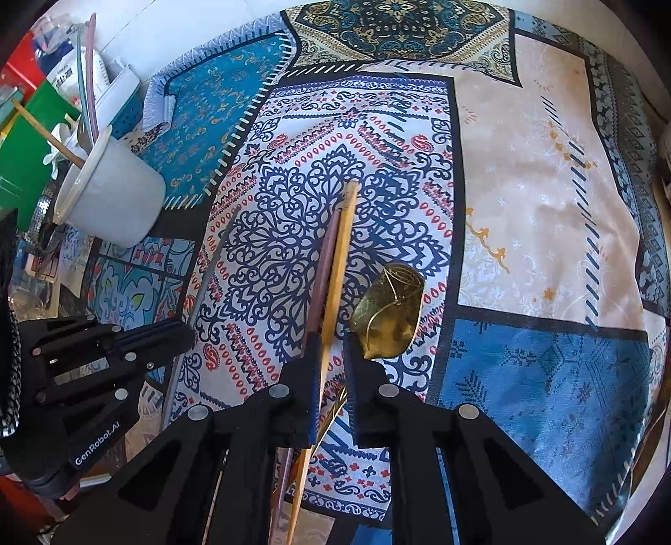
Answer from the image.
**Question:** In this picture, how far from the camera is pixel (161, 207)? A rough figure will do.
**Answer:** around 0.20 meters

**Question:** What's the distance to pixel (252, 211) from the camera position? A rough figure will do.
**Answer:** around 0.17 meters

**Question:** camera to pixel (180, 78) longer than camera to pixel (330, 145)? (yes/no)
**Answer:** yes

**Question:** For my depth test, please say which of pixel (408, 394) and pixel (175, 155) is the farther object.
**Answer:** pixel (175, 155)

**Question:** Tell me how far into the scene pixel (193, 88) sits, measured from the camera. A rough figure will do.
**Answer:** around 0.26 meters

